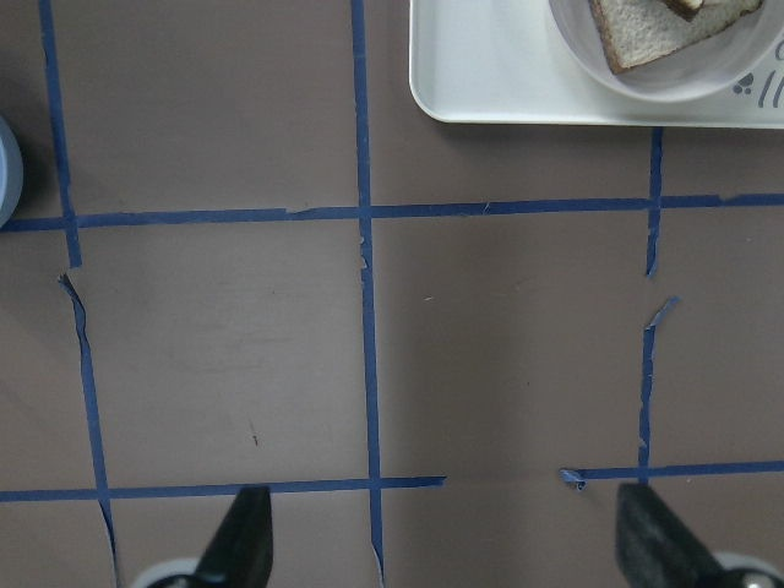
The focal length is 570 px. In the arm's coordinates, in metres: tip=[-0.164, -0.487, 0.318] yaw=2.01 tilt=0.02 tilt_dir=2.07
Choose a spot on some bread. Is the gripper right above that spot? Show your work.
Bread: at (641, 31)
Going straight down, the gripper lands at: (404, 321)
Error right in the image ≈ 0.185 m
Error up in the image ≈ 0.225 m
Image right, in the arm's axes = (cos(yaw), sin(yaw)) = (cos(2.01), sin(2.01)) = (-0.425, 0.905)
Image up, in the arm's axes = (-sin(yaw), cos(yaw)) = (-0.905, -0.425)
Move = error right * image right + error up * image up = 0.185 * (-0.425, 0.905) + 0.225 * (-0.905, -0.425) = (-0.282, 0.072) m
New position = tip + move = (-0.164, -0.487) + (-0.282, 0.072) = (-0.446, -0.415) m
Distance to move = sqrt((-0.282)^2 + 0.072^2) = 0.291 m
Lined up (within 0.02 m)? 0.291 >= 0.02, so no
